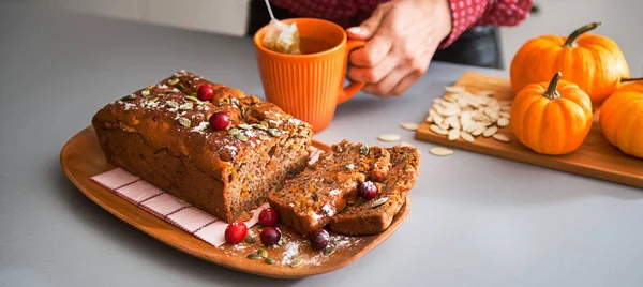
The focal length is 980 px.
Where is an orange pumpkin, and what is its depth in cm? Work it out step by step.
Pixel: (571, 62)
Endpoints: (512, 60), (627, 64)
Size in the image = √((627 − 512)² + (64 − 60)²) = 115 px
True size ≈ 12.8 cm
Depth = focal length × true size ÷ size in the image = 980 × 12.8 ÷ 115 = 109.1 cm
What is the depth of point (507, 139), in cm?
105.6
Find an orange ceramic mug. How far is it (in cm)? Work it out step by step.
Pixel: (309, 72)
Endpoints: (298, 118), (322, 19)
Size in the image = √((322 − 298)² + (118 − 19)²) = 102 px
True size ≈ 10.9 cm
Depth = focal length × true size ÷ size in the image = 980 × 10.9 ÷ 102 = 104.7 cm
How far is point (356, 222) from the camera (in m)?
0.88
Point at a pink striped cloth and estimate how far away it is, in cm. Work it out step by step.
Pixel: (173, 204)
Endpoints: (91, 178), (256, 223)
Size in the image = √((256 − 91)² + (223 − 178)²) = 171 px
True size ≈ 16.3 cm
Depth = focal length × true size ÷ size in the image = 980 × 16.3 ÷ 171 = 93.4 cm
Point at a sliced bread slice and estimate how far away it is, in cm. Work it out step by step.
Pixel: (328, 184)
Endpoints: (280, 217), (385, 148)
Size in the image = √((385 − 280)² + (217 − 148)²) = 126 px
True size ≈ 11.8 cm
Depth = focal length × true size ÷ size in the image = 980 × 11.8 ÷ 126 = 91.8 cm
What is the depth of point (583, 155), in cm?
102.4
